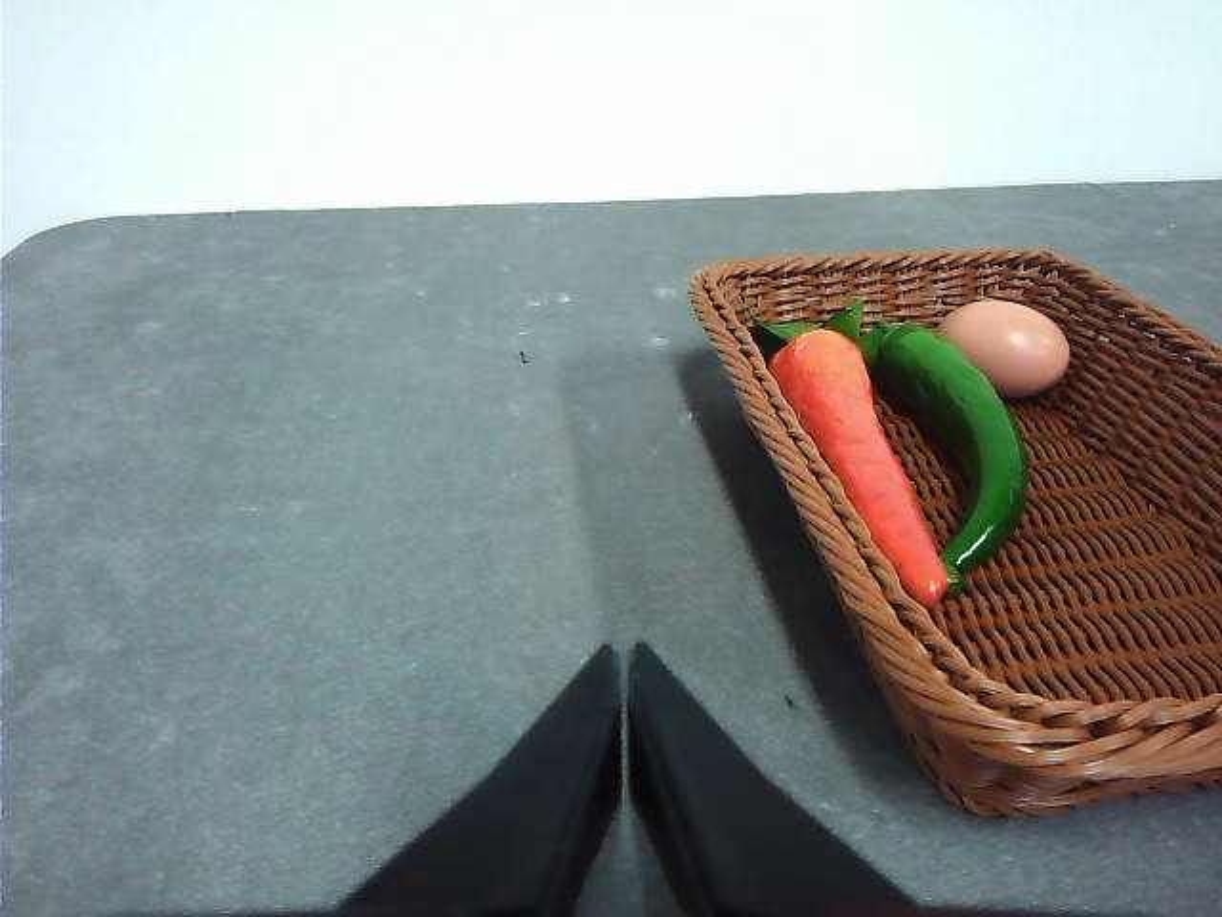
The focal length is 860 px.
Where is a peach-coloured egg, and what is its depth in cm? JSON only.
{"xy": [1016, 344], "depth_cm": 39.6}
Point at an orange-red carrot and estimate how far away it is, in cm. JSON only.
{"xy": [821, 371], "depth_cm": 35.3}
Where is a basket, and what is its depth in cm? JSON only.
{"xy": [990, 705], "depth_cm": 19.3}
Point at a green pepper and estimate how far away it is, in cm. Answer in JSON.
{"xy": [923, 373], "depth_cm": 38.4}
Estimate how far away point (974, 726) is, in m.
0.190
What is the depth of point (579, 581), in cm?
32.4
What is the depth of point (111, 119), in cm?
65.2
